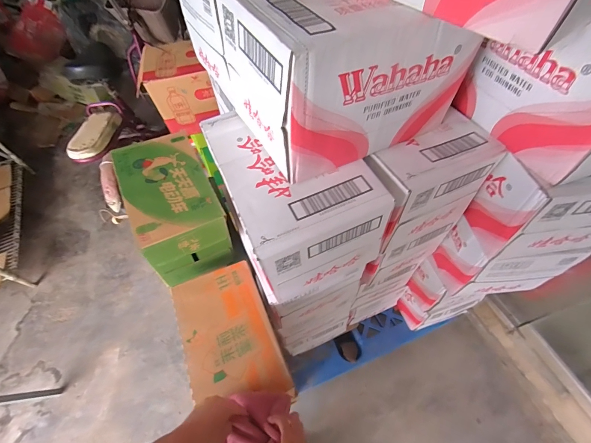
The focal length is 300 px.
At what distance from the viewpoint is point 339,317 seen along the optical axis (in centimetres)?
101.0

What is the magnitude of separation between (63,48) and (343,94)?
2500mm

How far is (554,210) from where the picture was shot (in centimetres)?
54.6

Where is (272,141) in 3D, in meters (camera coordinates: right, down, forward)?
(-0.040, -0.142, 0.525)

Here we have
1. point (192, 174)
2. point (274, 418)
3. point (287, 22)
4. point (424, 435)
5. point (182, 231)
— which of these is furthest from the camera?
point (424, 435)

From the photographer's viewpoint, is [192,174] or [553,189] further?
[192,174]

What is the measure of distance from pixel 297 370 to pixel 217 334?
0.69m

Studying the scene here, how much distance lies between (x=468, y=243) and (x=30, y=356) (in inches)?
67.81

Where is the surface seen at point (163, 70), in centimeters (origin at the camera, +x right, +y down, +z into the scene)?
(-38.2, -43.7, 86.2)

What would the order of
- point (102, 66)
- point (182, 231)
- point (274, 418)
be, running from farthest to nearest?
1. point (102, 66)
2. point (182, 231)
3. point (274, 418)

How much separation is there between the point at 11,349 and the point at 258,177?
4.877ft

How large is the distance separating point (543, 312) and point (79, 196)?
2.33m

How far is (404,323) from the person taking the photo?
1.23 meters

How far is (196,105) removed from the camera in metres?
0.93

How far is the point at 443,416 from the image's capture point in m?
1.12

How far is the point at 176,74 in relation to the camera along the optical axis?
0.87m

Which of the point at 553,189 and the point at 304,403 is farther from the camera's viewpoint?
the point at 304,403

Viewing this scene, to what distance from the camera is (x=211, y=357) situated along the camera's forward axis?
596 mm

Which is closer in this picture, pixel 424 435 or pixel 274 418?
pixel 274 418

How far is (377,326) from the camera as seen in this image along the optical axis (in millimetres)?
1226

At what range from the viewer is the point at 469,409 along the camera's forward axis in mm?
1123

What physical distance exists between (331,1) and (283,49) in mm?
136

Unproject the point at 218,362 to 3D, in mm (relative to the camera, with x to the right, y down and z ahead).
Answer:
(-153, 281, 593)
